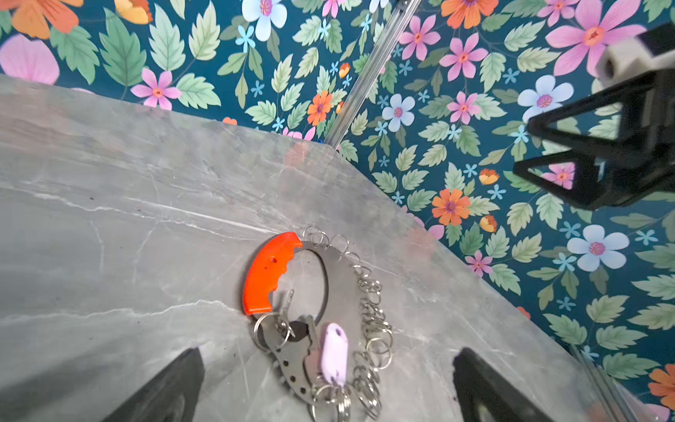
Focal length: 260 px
Looking at this photo, what's the depth of the key located at column 312, row 363?
17.8 cm.
What is the depth value of the tag located at column 333, row 352?
19.4 cm.
What's the camera depth reading for point column 346, row 151?
77.6 cm.
is point column 282, row 247 further away than 37 cm from cam
Yes or no?
No.
Distance, the key located at column 312, row 363 to the tag located at column 333, row 352?
2.1 cm.
